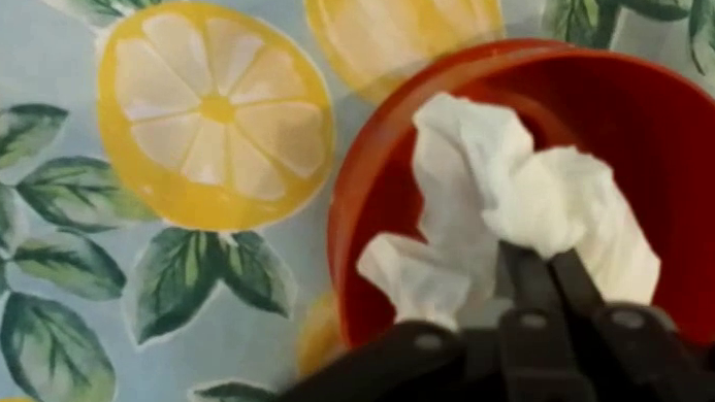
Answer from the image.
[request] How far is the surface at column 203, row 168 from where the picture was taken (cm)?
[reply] 25.8 cm
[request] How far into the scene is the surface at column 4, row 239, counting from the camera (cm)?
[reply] 26.0 cm
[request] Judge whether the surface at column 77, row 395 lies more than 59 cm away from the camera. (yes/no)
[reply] No
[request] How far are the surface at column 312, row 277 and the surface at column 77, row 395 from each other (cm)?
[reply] 9.3 cm
